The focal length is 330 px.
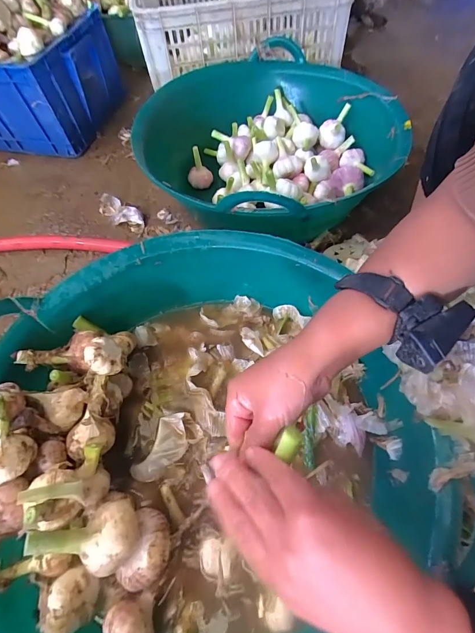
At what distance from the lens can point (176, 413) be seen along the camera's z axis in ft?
1.57

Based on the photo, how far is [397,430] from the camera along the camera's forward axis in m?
0.41

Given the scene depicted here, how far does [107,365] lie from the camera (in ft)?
1.43

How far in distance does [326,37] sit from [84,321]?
2.941 ft

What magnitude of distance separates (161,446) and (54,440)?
5.03 inches

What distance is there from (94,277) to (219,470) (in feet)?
1.16

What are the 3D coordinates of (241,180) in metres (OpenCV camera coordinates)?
(0.010, -0.303, 0.724)

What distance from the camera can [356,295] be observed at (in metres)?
0.29

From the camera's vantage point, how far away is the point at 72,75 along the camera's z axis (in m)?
0.87

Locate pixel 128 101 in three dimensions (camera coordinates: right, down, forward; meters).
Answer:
(-0.363, -0.720, 1.096)

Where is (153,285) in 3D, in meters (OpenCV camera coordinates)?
(-0.136, -0.052, 0.551)

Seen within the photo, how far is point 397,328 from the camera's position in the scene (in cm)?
28.7

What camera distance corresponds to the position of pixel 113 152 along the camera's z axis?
95.8cm

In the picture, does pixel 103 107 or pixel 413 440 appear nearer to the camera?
pixel 413 440

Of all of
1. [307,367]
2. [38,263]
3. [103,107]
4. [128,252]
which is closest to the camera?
[307,367]

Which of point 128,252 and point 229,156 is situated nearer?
point 128,252

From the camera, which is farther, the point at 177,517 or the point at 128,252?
the point at 128,252

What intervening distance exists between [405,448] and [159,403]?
331 millimetres

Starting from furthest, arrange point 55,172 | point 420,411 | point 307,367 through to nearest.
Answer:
1. point 55,172
2. point 420,411
3. point 307,367

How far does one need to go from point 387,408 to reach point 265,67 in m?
0.85

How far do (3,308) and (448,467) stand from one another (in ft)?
1.80

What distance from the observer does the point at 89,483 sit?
15.60 inches

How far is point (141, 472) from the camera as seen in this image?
0.45 m
